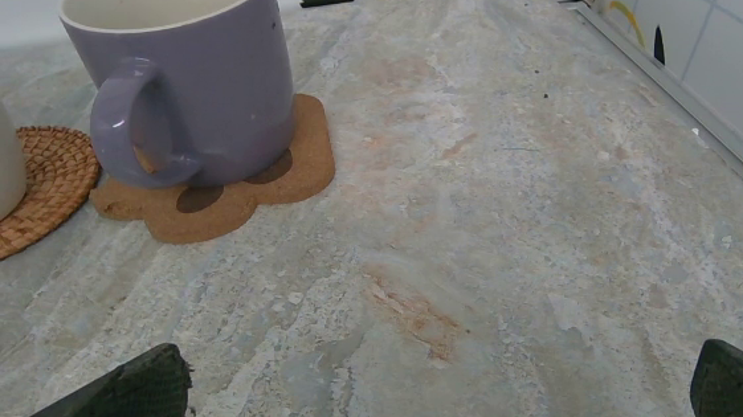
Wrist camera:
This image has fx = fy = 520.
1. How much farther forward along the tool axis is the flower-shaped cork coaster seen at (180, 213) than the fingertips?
The forward offset of the flower-shaped cork coaster seen at (180, 213) from the gripper's fingertips along the gripper's pointing direction is 14.0 centimetres.
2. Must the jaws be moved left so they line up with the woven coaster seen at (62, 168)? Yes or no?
Yes
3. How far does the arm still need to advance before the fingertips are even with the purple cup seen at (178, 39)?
The approach-axis offset between the TCP and the purple cup seen at (178, 39) is 12.8 centimetres.
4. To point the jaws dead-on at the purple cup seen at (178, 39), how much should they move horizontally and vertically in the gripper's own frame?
In the gripper's frame, pointing the fingers straight at the purple cup seen at (178, 39) calls for a shift of 9.9 centimetres to the left and 3.6 centimetres up.
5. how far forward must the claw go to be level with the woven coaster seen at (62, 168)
For the fingertips to be even with the woven coaster seen at (62, 168), the arm must advance 17.2 centimetres.
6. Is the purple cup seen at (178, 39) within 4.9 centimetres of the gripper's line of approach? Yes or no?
No
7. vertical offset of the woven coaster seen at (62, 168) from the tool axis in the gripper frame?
The TCP, moving up or down in gripper coordinates to center on the woven coaster seen at (62, 168), needs to go 3.8 centimetres down.
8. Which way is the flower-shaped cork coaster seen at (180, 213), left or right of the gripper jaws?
To bring the tool in line with the flower-shaped cork coaster seen at (180, 213), nudge it left.
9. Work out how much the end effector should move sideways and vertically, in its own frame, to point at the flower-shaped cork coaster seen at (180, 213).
To line the gripper up with the flower-shaped cork coaster seen at (180, 213) in its own frame, it should move 12.0 centimetres to the left and 4.7 centimetres down.
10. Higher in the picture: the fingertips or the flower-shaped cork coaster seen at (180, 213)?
In the picture, the flower-shaped cork coaster seen at (180, 213) appears higher than the fingertips.
